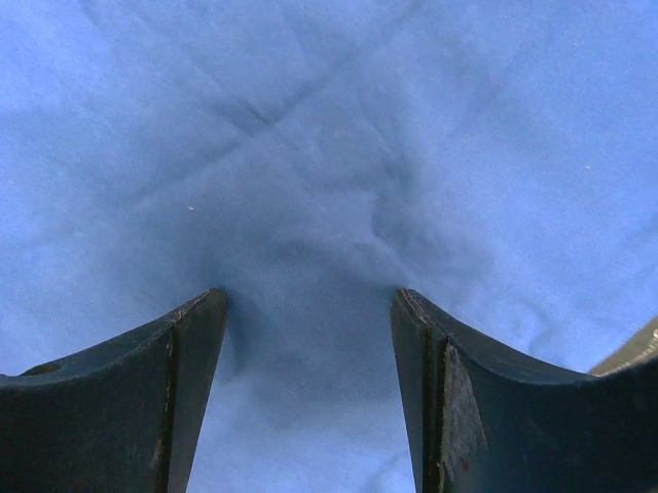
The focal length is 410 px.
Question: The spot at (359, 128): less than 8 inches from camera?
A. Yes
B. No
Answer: A

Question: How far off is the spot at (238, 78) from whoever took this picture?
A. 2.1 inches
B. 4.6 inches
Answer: B

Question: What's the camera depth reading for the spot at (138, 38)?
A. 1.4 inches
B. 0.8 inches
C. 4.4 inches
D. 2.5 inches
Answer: C

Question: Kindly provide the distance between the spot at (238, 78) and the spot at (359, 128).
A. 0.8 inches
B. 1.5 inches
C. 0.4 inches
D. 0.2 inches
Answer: B

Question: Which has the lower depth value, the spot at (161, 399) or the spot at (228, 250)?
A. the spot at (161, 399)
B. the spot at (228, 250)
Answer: A

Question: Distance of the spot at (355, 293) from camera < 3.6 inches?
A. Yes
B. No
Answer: B

